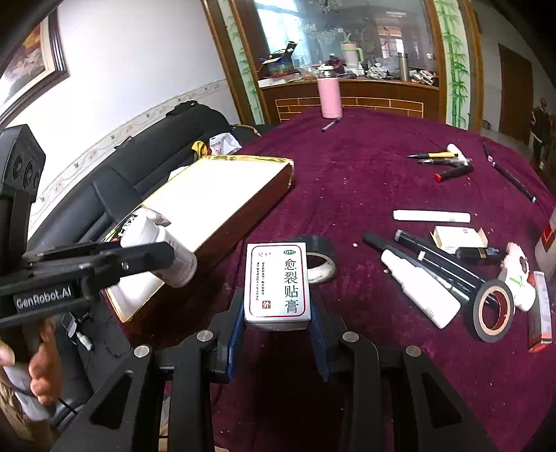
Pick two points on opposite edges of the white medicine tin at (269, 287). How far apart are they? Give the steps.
Actual span ~ 3.3 cm
Edge pixels: (244, 288), (309, 286)
Span in the image = sqrt((309 - 244)**2 + (288 - 286)**2) = 65 px
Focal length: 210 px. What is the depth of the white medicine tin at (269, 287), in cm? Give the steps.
Depth = focal length * actual span / span in the image = 210 * 3.3 / 65 = 10.7 cm
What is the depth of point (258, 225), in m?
0.296
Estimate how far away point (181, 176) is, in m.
0.401
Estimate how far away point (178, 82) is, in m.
1.156
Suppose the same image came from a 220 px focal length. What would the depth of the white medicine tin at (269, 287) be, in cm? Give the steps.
Depth = focal length * actual span / span in the image = 220 * 3.3 / 65 = 11.2 cm
